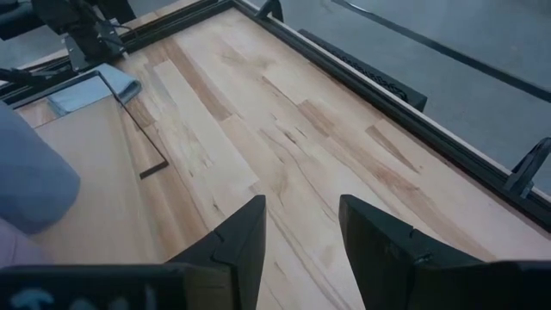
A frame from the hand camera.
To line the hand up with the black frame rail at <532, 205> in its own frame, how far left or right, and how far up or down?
right: 11.2 inches / down: 4.3 inches
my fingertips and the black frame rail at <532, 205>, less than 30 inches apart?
yes
